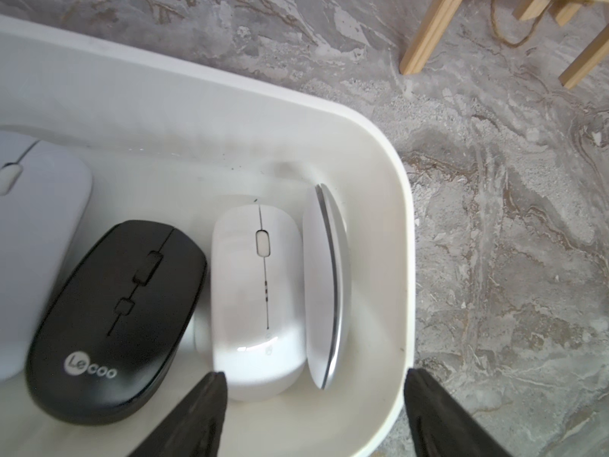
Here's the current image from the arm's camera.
Q1. Is the point at column 321, row 400 or the point at column 221, row 75 the nearer one?
A1. The point at column 221, row 75

Q2. Is the point at column 32, row 196 or the point at column 549, row 239 the nearer one?
A2. The point at column 32, row 196

Q3. Is the point at column 362, row 136 or the point at column 552, row 287 the nearer one?
A3. The point at column 362, row 136

